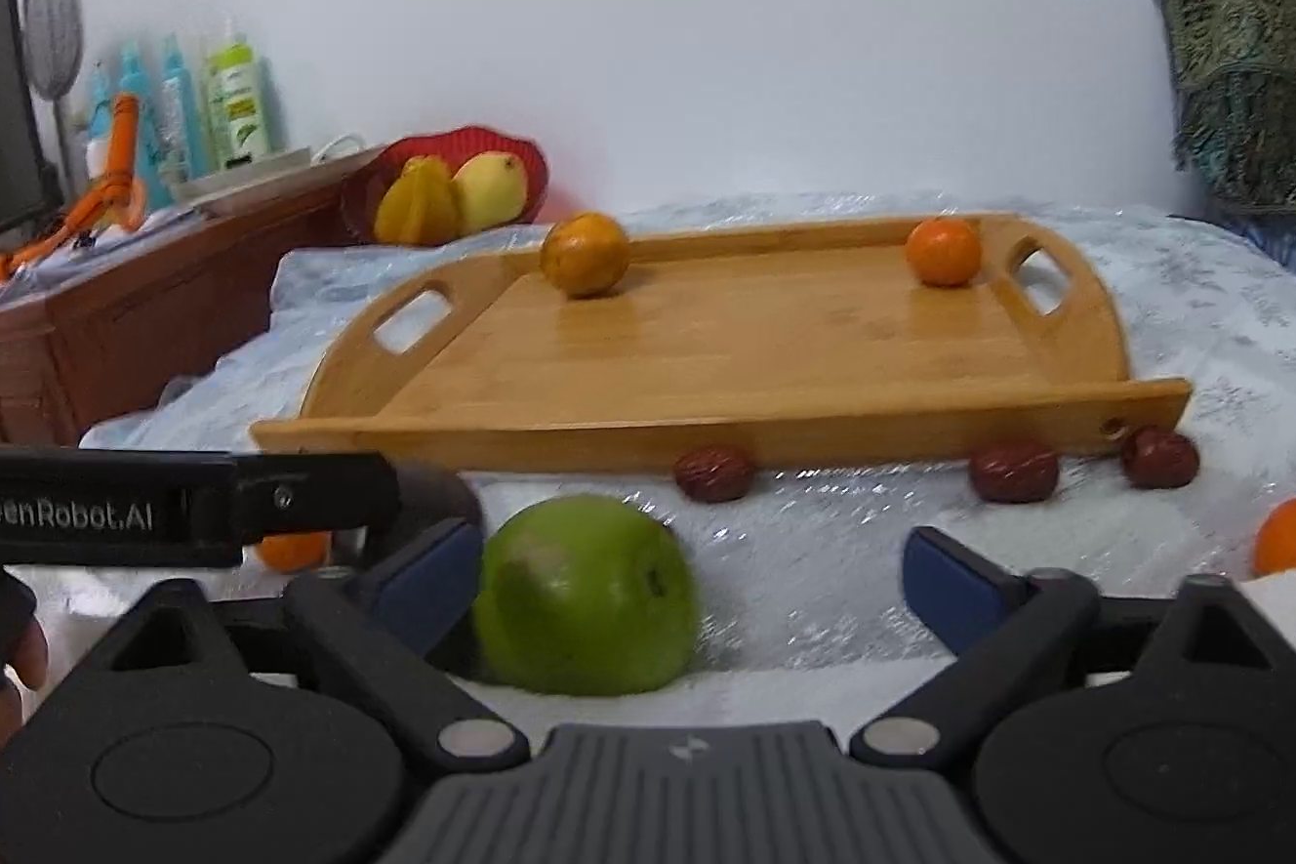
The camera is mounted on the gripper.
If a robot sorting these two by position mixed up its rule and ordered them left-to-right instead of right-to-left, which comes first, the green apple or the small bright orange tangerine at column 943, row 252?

The green apple

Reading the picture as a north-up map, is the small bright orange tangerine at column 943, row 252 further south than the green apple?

No

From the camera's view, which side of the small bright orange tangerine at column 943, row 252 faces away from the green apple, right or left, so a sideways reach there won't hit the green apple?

Right

